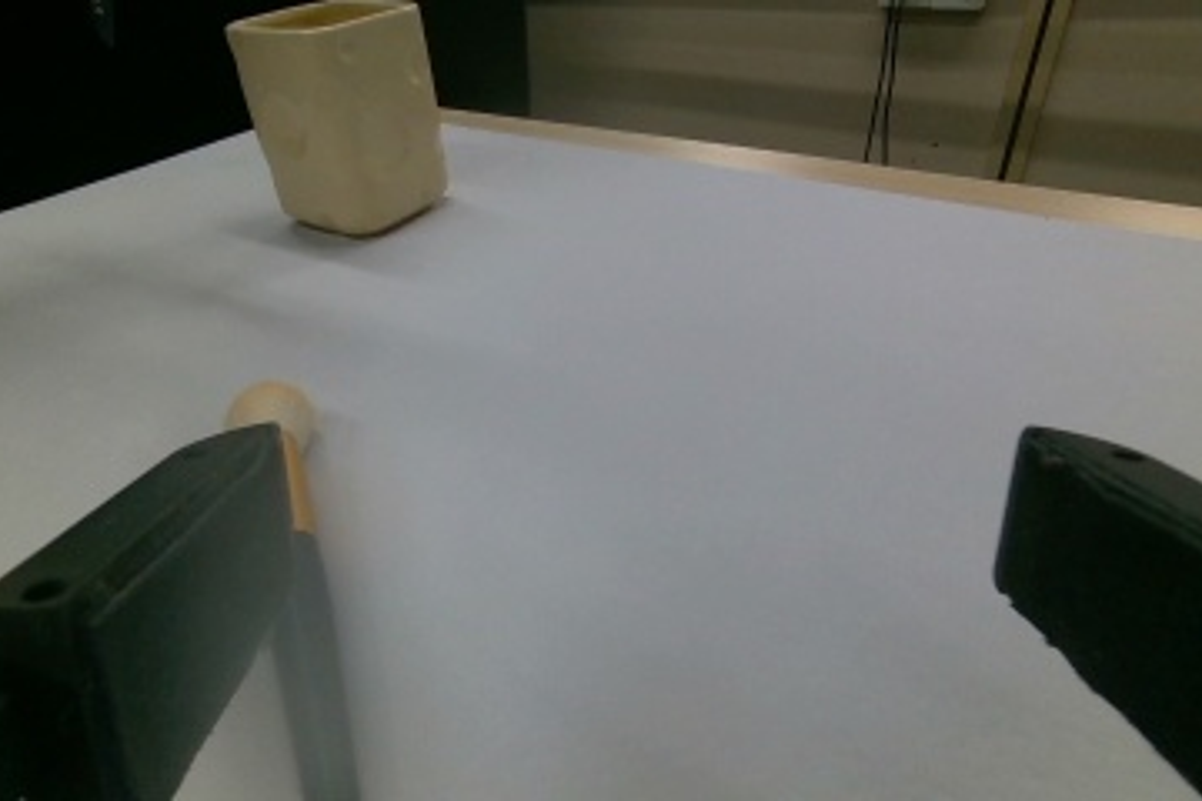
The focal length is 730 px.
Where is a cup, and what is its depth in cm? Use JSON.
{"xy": [328, 58], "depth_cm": 34.8}
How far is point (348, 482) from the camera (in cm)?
24.2
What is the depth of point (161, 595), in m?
0.061
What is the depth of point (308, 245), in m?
0.405
